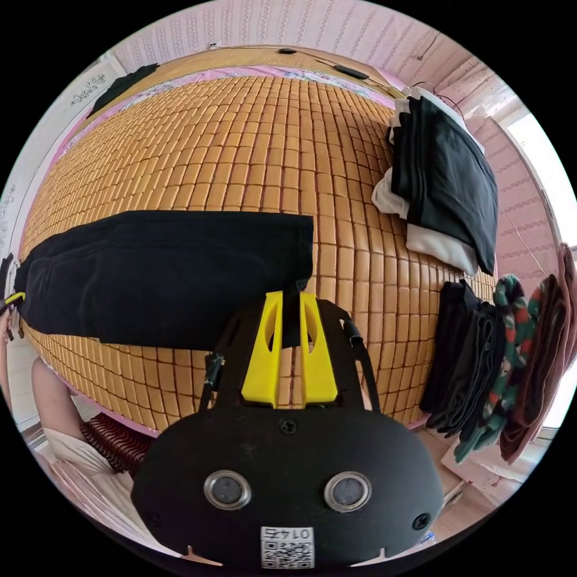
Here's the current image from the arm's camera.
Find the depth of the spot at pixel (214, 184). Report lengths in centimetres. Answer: The z-distance from the camera to the spot at pixel (214, 184) is 17.1 cm.
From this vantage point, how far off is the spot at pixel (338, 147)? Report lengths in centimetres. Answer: The spot at pixel (338, 147) sits 19.8 cm from the camera.
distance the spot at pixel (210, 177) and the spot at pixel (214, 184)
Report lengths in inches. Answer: The distance from the spot at pixel (210, 177) to the spot at pixel (214, 184) is 0.6 in.
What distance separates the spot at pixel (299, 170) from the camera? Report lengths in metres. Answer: Measured from the camera, the spot at pixel (299, 170) is 0.189 m away.
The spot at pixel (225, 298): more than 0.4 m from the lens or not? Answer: no
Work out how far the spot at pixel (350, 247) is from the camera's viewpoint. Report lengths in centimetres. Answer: The spot at pixel (350, 247) lies at roughly 18.7 cm from the camera.
